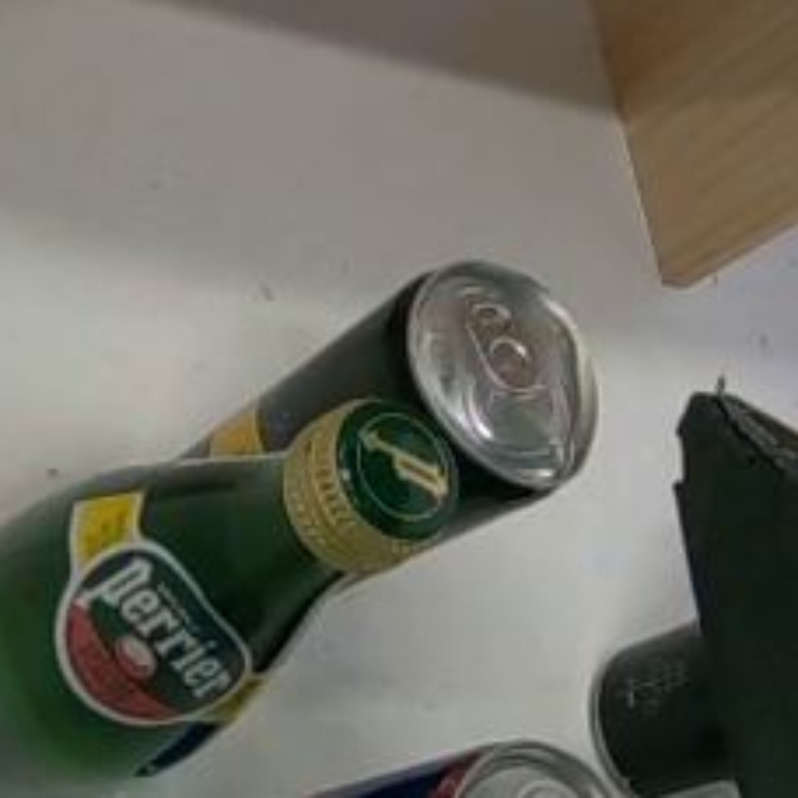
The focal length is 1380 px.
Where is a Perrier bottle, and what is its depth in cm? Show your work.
Position in the image: (110, 621)
Opposite edges: (104, 476), (246, 697)
Span in the image = √((246 - 104)² + (697 - 476)²) = 263 px
Actual span ≈ 5.4 cm
Distance from the camera = focal length · actual span / span in the image = 1380 · 5.4 / 263 = 28.3 cm
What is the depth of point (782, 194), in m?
0.545
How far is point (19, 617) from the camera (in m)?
0.289
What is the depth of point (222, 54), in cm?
51.0
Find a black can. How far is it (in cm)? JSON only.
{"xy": [659, 743], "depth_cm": 43.8}
